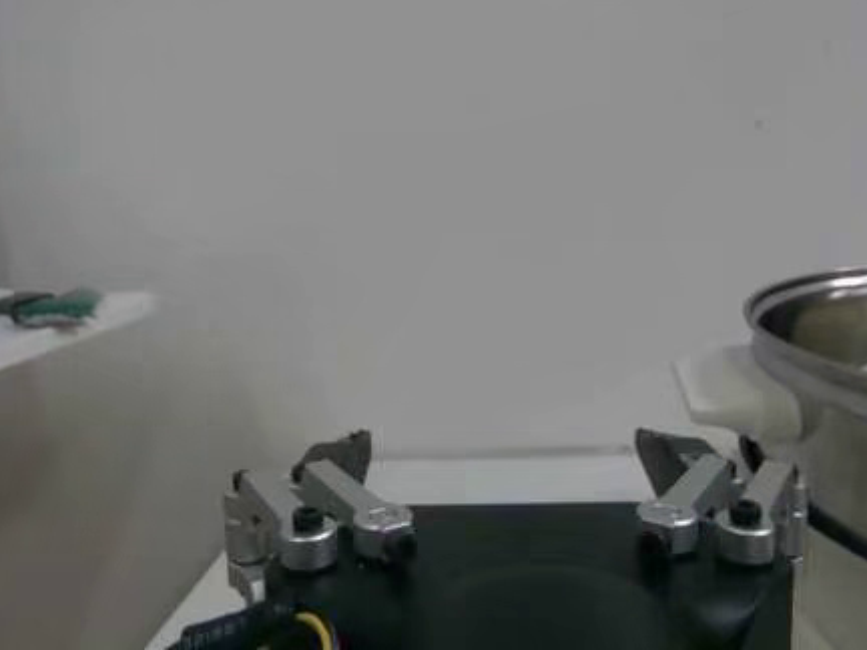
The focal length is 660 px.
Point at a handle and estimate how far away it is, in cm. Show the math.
Position in the image: (731, 394)
Endpoints: (688, 411), (784, 387)
Size in pixels = √((784 − 688)² + (411 − 387)²) = 99 px
Actual size ≈ 4.3 cm
Depth = focal length × actual size ÷ size in pixels = 660 × 4.3 ÷ 99 = 28.7 cm
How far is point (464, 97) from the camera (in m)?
0.636
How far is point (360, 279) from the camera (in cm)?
68.2
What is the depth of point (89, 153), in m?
0.688
